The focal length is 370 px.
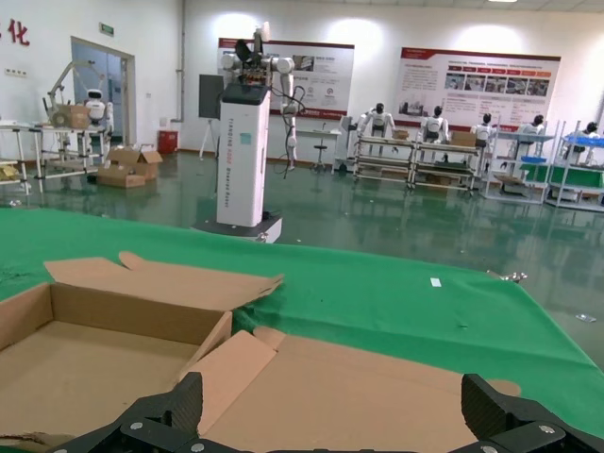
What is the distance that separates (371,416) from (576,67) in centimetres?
724.0

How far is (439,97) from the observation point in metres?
6.09

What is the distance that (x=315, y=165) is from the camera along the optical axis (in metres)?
6.58

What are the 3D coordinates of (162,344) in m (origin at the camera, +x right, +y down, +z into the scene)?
(-0.177, 0.146, 0.461)

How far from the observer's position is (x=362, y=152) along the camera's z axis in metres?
6.17

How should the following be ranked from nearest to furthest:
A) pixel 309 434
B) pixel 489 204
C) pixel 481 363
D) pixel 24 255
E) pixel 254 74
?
pixel 309 434 < pixel 481 363 < pixel 24 255 < pixel 254 74 < pixel 489 204

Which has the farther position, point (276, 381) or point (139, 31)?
point (139, 31)

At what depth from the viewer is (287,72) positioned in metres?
2.52

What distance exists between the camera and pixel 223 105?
2.41 meters

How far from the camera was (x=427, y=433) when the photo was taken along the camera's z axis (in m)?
0.35

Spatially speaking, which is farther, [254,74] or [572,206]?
[572,206]

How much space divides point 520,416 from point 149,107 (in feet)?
23.62

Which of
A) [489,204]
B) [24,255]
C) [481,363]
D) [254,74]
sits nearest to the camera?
[481,363]

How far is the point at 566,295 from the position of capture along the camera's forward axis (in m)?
2.65

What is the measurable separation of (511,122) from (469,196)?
158.1 centimetres

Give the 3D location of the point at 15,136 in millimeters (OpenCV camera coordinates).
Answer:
(-3503, -1122, 4438)

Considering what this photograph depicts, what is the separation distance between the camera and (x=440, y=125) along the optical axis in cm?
577.5

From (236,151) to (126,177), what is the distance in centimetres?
277.2

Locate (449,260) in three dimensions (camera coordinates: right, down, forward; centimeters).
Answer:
(123.5, 26.6, 313.0)

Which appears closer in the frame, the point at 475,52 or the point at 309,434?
the point at 309,434

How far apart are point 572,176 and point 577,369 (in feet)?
19.01

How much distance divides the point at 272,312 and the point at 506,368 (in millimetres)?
321

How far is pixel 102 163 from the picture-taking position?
4909mm
